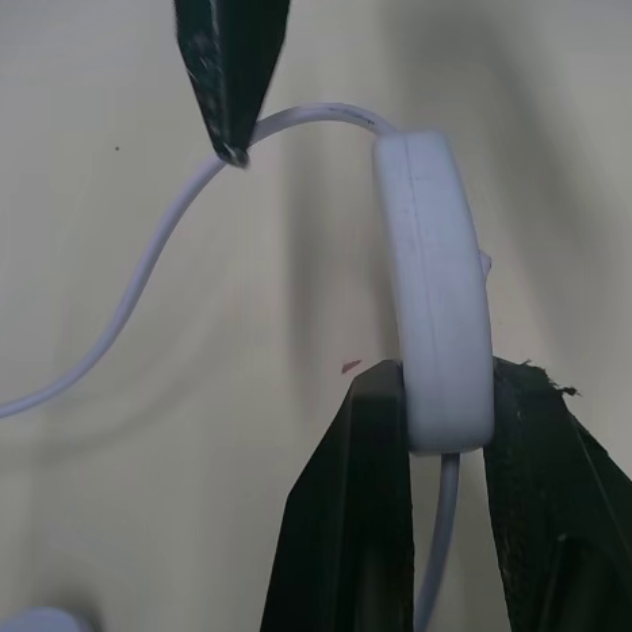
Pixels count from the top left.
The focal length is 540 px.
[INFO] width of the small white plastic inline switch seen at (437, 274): 0.013m
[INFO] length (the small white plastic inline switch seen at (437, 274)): 0.052m
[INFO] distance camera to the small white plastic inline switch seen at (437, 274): 0.079m
